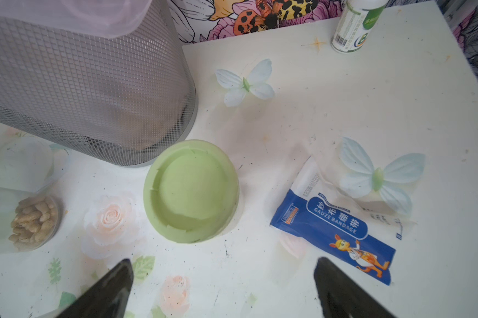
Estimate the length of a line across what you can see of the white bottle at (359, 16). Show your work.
Physical size ≈ 4.9 cm
Edges: (344, 7), (374, 25)
Size in pixels = √((374 − 344)² + (25 − 7)²) = 35 px
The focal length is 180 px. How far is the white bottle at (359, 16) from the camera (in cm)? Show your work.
Distance from the camera = focal length × physical size ÷ size in pixels = 180 × 4.9 ÷ 35 = 25.2 cm
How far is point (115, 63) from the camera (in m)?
0.177
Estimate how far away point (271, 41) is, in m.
0.348
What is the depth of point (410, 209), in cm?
23.3
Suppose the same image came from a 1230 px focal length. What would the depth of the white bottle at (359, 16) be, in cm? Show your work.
Distance from the camera = focal length × physical size ÷ size in pixels = 1230 × 4.9 ÷ 35 = 172.2 cm
